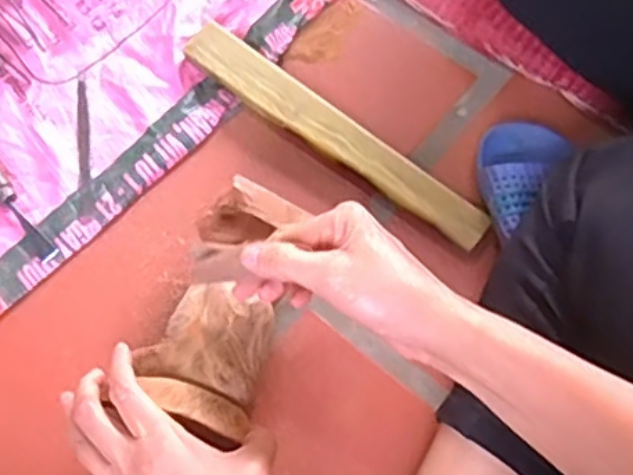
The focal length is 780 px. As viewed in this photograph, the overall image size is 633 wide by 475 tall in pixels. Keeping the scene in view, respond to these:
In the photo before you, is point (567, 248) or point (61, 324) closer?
point (567, 248)

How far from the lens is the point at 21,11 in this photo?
2.219 feet

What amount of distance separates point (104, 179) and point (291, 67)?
0.610ft

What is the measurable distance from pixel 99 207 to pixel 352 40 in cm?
26.2

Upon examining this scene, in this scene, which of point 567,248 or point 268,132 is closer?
point 567,248

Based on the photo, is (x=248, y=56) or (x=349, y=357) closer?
(x=349, y=357)

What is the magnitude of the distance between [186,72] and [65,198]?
0.149 metres

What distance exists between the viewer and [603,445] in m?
0.415

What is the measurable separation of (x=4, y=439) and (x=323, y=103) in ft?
1.161

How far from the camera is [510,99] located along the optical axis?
66.4cm

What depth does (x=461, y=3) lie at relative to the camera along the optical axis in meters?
0.699

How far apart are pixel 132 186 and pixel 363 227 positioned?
0.243 m

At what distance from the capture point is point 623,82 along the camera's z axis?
24.49 inches

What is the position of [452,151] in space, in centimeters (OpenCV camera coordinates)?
(10.8, -6.9, 63.8)

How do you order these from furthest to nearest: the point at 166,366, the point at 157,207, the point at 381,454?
the point at 157,207, the point at 381,454, the point at 166,366

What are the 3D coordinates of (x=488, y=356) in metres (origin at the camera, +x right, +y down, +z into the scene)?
(0.091, 0.063, 0.428)

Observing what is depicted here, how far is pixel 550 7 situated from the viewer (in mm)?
625

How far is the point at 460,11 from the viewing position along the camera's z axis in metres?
0.696

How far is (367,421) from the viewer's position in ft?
1.839

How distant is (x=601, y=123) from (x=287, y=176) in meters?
0.260

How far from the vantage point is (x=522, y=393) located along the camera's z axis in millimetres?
427

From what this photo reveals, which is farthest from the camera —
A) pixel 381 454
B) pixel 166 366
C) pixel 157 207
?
pixel 157 207

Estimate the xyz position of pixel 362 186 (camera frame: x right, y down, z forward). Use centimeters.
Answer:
(3.6, -4.1, 62.8)
